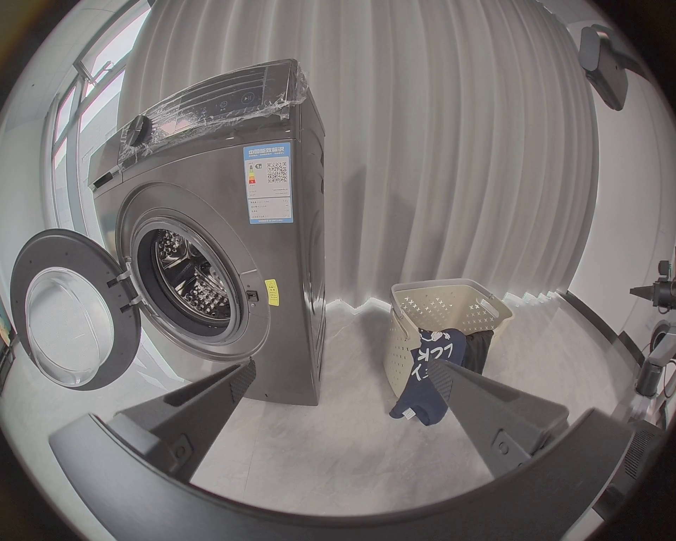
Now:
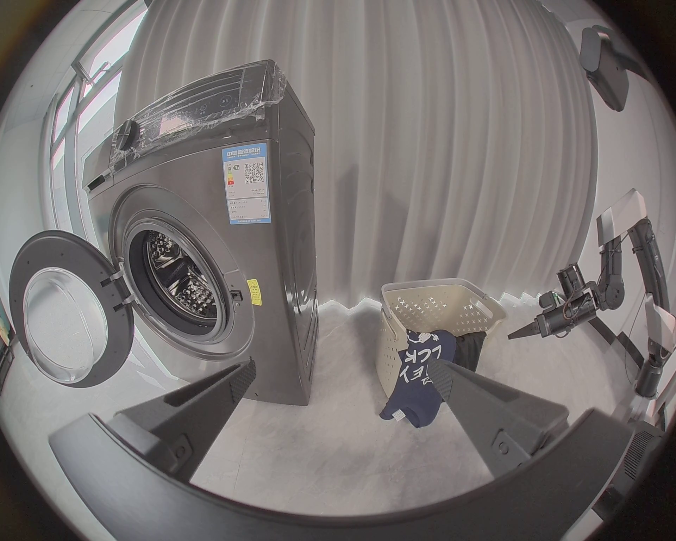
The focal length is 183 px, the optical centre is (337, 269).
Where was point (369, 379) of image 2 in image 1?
[377, 379]
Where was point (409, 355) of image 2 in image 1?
[421, 353]
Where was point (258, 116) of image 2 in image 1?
[283, 115]
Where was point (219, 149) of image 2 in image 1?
[240, 147]
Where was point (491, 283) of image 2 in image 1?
[495, 283]
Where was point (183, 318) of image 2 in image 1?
[192, 319]
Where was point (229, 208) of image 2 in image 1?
[249, 207]
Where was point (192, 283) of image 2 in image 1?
[199, 284]
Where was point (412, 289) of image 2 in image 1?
[421, 289]
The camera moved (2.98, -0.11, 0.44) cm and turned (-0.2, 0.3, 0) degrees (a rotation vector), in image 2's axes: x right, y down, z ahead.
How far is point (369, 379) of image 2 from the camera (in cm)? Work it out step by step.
Same point in image 1: (377, 379)
Lens distortion: too large to triangulate
Estimated depth ≈ 63.2 cm
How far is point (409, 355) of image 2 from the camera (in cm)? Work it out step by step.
Same point in image 1: (421, 353)
Lens distortion: too large to triangulate
Estimated depth ≈ 36.3 cm
